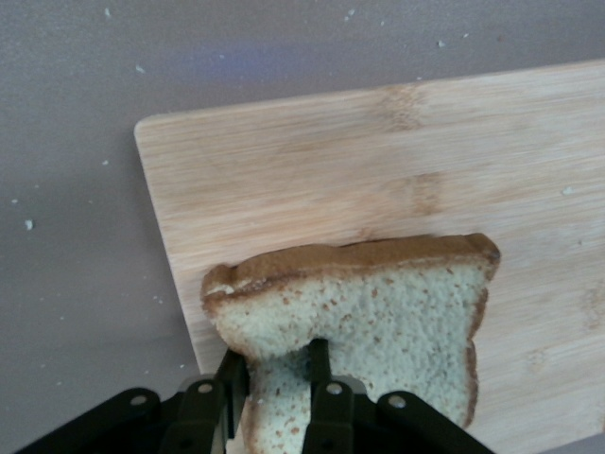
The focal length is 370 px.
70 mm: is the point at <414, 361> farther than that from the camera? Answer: yes
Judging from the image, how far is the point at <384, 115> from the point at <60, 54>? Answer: approximately 117 mm
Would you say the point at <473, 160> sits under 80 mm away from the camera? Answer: no
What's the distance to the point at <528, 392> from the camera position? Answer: approximately 217 mm
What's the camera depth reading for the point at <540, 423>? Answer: approximately 230 mm
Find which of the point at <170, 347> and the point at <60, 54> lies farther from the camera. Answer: the point at <170, 347>
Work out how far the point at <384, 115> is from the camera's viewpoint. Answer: approximately 141 mm
